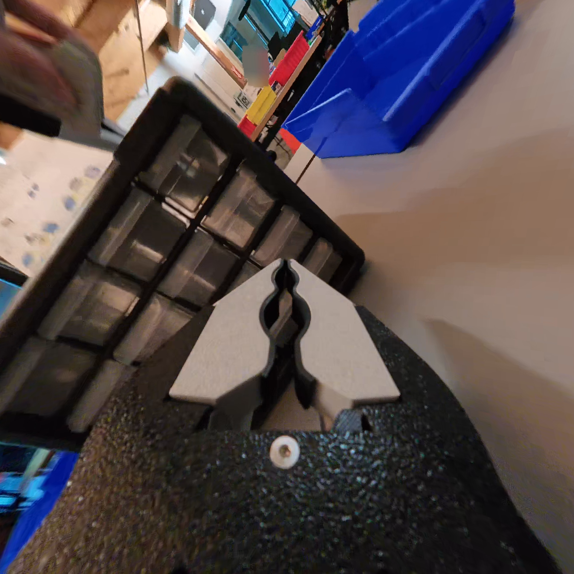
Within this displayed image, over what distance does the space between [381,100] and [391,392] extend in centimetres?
54.1

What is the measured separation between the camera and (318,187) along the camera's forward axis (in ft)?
1.485

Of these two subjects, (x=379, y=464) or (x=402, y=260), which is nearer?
(x=379, y=464)

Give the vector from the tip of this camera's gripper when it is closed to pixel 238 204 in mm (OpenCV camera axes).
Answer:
(-38, -50, 37)

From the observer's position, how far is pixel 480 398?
13.2cm

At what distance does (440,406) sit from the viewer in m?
0.062

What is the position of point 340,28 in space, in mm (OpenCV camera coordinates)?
(680, -3310, 3088)

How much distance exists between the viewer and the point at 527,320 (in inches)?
5.29

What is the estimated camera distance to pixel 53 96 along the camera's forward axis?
0.166 m

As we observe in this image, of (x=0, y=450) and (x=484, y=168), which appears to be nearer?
(x=484, y=168)

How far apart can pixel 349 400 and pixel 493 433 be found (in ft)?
0.374

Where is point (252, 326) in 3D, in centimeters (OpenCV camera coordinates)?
(-1.2, 1.4, 8.7)

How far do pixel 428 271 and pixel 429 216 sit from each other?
0.062m

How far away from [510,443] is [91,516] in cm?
16.4

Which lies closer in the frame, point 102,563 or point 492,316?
point 102,563

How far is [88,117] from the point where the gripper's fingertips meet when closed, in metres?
0.191

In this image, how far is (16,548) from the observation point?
0.346 m

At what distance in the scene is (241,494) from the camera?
0.044 metres

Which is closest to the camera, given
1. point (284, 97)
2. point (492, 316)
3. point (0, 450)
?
point (492, 316)

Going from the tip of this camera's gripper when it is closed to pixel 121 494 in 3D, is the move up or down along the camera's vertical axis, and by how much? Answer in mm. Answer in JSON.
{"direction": "down", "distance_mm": 52}

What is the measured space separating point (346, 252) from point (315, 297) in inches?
5.78

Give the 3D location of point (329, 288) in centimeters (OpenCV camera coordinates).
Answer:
(1.9, 0.0, 10.8)

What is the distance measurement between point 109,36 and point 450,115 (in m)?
6.264

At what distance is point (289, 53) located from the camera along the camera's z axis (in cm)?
172.8

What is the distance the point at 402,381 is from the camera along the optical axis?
0.225 feet

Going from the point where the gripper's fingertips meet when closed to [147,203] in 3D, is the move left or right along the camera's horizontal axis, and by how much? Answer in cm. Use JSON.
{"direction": "left", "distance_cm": 9.1}

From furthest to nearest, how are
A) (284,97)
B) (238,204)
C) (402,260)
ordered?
(284,97) → (402,260) → (238,204)
